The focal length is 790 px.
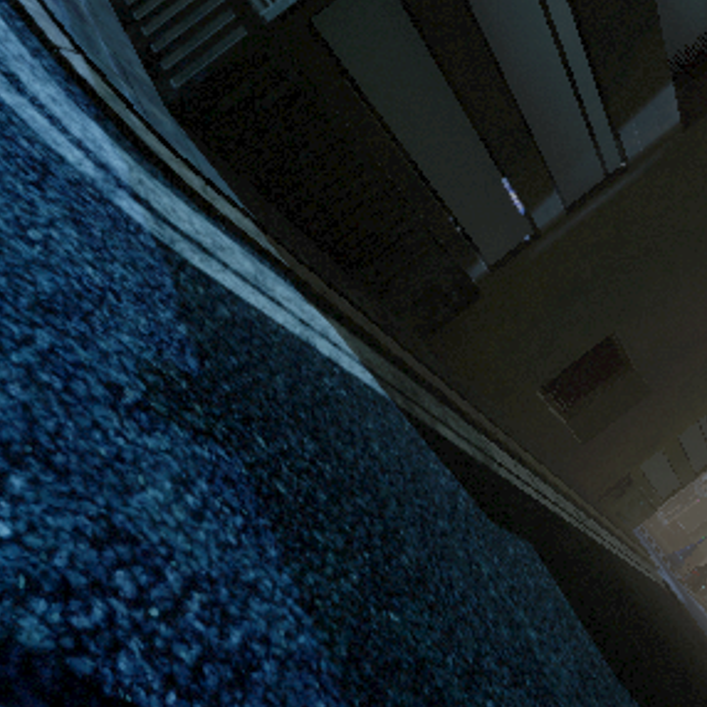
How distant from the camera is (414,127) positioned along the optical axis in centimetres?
612

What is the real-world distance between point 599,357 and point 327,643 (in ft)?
35.4

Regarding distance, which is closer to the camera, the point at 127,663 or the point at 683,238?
the point at 127,663

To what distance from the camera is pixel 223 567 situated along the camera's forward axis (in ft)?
7.16

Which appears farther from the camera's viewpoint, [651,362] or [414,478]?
[651,362]

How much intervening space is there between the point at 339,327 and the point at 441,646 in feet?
9.19

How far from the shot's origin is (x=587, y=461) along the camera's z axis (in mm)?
13815

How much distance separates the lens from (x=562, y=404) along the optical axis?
514 inches

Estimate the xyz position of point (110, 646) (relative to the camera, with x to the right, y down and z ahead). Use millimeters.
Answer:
(-438, 536, 1659)

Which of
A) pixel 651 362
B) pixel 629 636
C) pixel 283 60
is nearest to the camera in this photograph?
pixel 283 60

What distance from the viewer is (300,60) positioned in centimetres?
517

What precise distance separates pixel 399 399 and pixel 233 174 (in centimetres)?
191

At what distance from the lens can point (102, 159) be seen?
11.5 feet

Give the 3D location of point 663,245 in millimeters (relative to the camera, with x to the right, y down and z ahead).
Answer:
(3873, -1343, 9282)

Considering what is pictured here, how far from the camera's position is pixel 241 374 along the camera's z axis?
3.21 meters

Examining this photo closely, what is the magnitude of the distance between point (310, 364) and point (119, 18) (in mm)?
3138

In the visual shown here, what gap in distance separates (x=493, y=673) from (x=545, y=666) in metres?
0.92

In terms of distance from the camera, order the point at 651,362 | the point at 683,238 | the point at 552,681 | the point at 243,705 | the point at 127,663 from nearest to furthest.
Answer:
the point at 127,663
the point at 243,705
the point at 552,681
the point at 683,238
the point at 651,362

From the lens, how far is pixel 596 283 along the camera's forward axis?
922 centimetres

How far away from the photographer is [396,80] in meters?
5.69

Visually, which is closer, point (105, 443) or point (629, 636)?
point (105, 443)

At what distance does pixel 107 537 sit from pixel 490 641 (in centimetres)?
234

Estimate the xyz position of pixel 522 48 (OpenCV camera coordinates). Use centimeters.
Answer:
(136, -245, 594)
